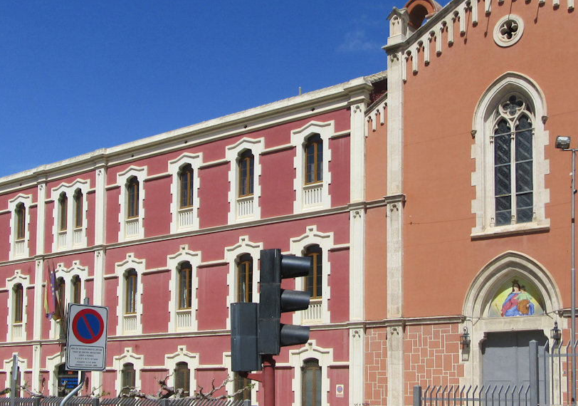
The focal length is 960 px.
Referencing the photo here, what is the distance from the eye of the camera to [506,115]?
26.8 m

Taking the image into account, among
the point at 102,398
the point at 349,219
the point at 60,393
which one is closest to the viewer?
the point at 102,398

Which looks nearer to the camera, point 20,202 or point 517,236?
point 517,236

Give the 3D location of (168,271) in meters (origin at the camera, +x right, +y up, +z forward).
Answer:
(-4.57, -2.60, 36.61)

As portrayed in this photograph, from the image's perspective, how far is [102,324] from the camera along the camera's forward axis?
1250 centimetres

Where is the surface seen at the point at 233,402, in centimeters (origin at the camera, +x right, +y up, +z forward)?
(-124, -444, 2158)

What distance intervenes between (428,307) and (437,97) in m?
6.17

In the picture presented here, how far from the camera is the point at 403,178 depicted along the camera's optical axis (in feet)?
94.3

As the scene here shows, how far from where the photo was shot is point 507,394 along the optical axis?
1652cm

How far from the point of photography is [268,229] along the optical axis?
33.0 metres

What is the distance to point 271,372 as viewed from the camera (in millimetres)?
9869

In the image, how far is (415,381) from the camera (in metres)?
27.6

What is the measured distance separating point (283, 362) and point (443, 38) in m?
11.7

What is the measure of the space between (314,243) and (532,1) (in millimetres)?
10374

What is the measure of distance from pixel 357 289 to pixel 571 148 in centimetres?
822

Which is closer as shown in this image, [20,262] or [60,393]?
[60,393]

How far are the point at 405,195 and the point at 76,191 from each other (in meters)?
18.0

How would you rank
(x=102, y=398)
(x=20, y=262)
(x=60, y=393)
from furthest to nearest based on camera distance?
(x=20, y=262) > (x=60, y=393) > (x=102, y=398)

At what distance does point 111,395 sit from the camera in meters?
38.2

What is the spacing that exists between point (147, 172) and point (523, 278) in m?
17.5

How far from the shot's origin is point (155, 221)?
3754cm

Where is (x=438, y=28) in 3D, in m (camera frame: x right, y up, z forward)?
(4.49, 5.26, 28.54)
